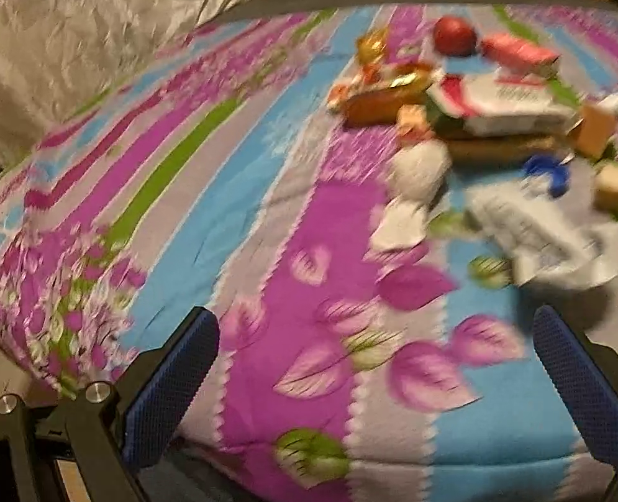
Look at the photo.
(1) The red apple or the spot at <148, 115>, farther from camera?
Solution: It's the spot at <148, 115>.
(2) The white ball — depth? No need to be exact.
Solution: It's about 277 mm away.
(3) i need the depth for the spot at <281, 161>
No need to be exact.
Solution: Roughly 371 mm.
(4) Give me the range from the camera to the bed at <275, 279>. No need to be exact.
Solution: Its depth is about 262 mm.
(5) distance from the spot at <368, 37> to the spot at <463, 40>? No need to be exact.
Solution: About 154 mm apart.
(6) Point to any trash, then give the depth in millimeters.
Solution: <474, 118>, 263 mm
